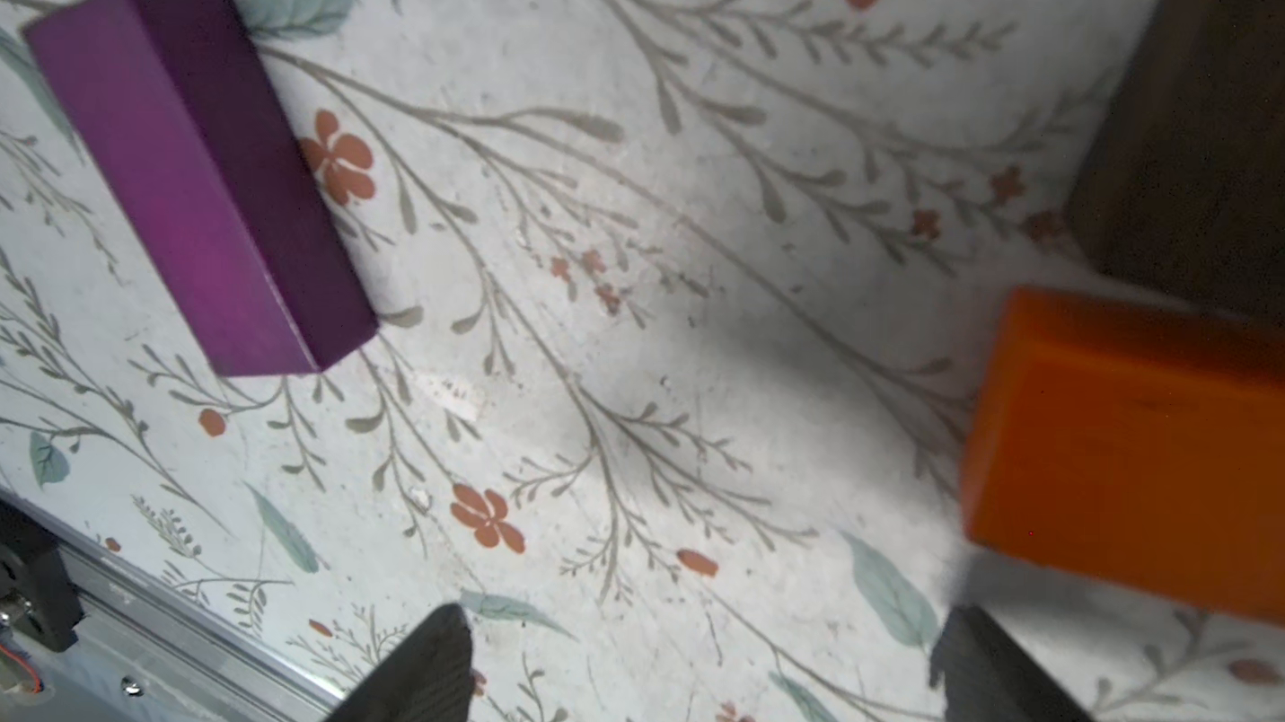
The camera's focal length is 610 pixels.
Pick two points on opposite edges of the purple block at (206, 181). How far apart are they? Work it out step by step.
True span ≈ 3.0 cm
Opposite edges: (129, 218), (295, 141)
Span in pixels = √((295 - 129)² + (218 - 141)²) = 183 px
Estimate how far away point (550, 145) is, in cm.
8.8
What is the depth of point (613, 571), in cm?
12.7
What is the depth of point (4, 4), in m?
0.111
